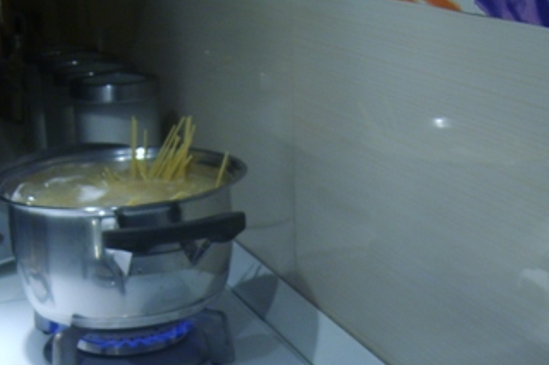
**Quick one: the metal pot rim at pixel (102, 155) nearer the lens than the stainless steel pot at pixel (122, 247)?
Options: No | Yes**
No

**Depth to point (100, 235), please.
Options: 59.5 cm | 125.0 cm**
125.0 cm

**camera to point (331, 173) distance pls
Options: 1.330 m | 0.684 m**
1.330 m

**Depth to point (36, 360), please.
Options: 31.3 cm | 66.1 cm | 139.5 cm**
139.5 cm

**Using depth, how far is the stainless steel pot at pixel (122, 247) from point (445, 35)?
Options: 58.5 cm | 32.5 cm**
32.5 cm

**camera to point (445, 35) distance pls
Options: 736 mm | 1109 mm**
1109 mm

